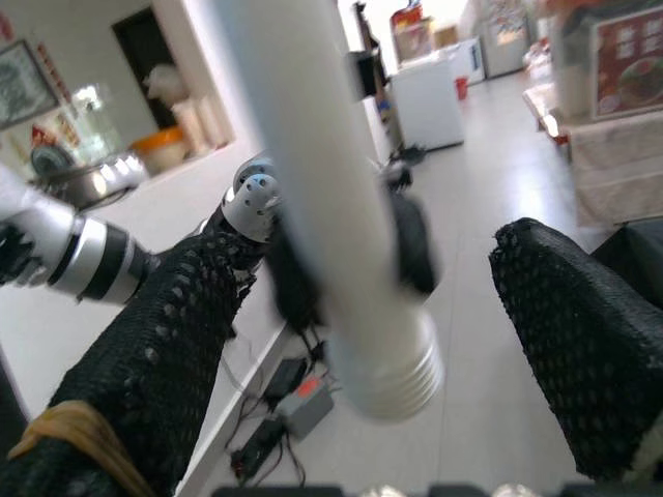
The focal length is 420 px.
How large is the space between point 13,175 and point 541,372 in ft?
1.181

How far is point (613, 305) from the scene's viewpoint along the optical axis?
0.065m

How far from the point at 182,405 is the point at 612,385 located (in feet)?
0.230

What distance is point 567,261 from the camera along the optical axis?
0.076m

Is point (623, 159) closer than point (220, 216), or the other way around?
point (220, 216)

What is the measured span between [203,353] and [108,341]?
1.7 cm

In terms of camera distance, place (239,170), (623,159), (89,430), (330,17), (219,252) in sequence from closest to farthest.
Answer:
1. (89,430)
2. (219,252)
3. (330,17)
4. (239,170)
5. (623,159)

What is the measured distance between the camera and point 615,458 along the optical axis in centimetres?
6.2

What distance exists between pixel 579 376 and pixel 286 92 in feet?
0.385

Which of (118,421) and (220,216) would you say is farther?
(220,216)

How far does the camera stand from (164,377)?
7.1cm

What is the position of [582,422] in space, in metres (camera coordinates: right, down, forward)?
(0.041, 0.029, 0.068)

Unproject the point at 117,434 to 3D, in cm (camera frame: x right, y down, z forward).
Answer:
(-3.5, 3.1, 6.7)

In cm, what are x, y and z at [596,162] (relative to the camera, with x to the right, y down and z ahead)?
(58.4, -18.5, 92.4)

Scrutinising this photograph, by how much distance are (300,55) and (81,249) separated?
0.258 metres

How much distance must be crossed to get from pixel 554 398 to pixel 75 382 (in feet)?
0.276

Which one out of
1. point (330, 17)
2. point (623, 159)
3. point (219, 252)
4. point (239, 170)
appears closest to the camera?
point (219, 252)

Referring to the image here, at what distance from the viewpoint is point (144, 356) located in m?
0.069

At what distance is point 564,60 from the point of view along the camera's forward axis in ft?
3.191

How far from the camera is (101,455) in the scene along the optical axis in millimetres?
64

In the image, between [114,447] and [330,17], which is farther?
[330,17]

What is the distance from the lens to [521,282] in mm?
87

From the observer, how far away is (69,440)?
6.1 centimetres
